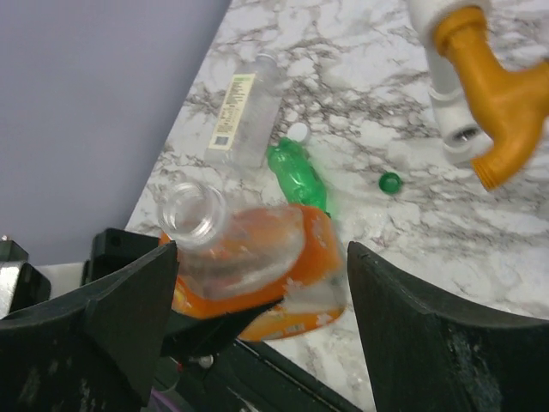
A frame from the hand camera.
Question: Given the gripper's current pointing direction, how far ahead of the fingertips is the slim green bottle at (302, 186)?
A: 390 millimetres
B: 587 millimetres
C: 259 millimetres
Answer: C: 259 millimetres

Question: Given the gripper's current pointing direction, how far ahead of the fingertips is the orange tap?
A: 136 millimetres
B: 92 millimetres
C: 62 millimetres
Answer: C: 62 millimetres

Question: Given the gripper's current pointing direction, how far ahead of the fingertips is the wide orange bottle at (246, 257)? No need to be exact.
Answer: 6 millimetres

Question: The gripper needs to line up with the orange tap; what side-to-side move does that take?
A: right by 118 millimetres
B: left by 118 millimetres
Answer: A: right by 118 millimetres

